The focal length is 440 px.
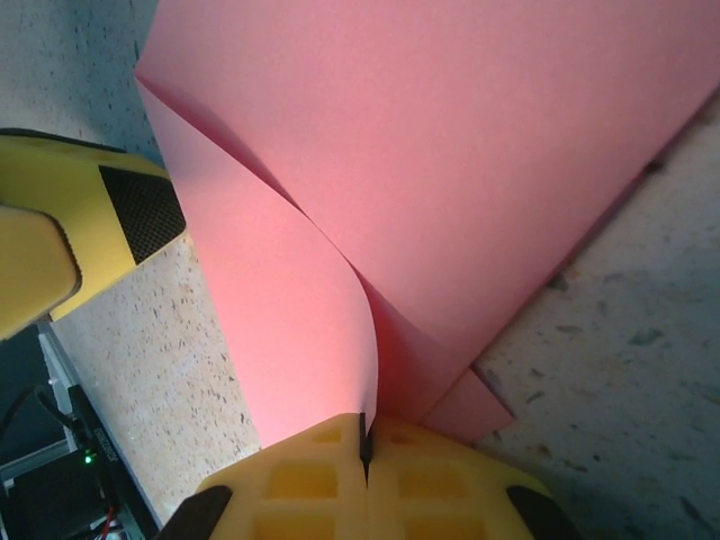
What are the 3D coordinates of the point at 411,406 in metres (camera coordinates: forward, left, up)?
(0.084, -0.009, -0.025)

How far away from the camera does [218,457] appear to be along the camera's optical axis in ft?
0.590

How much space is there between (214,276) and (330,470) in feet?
0.255

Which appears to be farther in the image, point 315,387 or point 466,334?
point 315,387

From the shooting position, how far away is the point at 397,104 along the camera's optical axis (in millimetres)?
69

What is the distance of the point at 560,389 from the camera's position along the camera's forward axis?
62 millimetres

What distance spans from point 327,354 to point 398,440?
2.7cm

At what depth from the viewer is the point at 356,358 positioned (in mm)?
91

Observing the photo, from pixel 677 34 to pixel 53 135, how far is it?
0.542 feet

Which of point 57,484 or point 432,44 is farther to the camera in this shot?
point 57,484

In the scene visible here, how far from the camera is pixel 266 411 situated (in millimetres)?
130

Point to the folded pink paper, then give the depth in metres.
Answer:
(473, 146), 0.062 metres

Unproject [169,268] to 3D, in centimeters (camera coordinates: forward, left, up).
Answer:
(16.6, 7.3, 0.2)

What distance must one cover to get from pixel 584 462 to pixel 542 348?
1.7 cm

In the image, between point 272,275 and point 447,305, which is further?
point 272,275

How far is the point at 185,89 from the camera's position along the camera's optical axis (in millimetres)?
116

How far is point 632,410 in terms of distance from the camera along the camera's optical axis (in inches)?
2.19

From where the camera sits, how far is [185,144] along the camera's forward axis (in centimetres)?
12.4
